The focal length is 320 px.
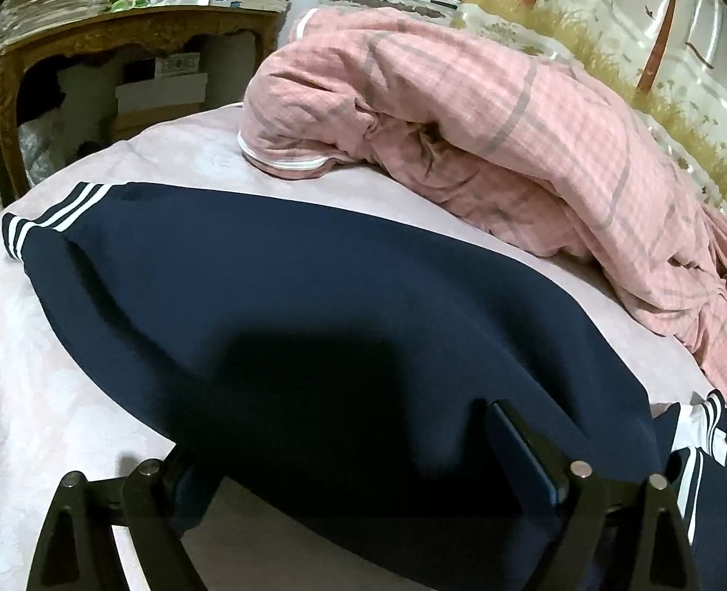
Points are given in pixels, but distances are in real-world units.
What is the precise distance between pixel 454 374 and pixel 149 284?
0.144 metres

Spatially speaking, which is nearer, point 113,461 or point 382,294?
point 113,461

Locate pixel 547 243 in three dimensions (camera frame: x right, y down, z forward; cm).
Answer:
(17.9, -5.3, 27.0)

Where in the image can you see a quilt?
(493, 139)

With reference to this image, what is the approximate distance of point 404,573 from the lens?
74 millimetres

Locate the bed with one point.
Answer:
[19,381]

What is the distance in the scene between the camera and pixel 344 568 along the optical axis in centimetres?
7.7

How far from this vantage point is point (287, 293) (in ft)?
0.456

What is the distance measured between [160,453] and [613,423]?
210 mm

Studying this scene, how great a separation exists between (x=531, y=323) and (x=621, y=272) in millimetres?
191

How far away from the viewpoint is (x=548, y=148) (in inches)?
7.16

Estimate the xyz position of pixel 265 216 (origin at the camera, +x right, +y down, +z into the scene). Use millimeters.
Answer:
(-57, -46, 176)

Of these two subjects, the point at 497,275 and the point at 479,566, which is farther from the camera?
the point at 497,275

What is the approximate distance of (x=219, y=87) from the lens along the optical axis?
0.893 meters

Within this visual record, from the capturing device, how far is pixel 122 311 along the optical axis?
11.2cm

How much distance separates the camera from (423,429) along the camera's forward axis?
0.109 m

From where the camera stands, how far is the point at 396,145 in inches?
10.23

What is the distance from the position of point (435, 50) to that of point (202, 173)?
207mm

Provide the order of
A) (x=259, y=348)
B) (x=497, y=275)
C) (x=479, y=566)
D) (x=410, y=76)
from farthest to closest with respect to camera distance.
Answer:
(x=410, y=76) > (x=497, y=275) > (x=259, y=348) > (x=479, y=566)
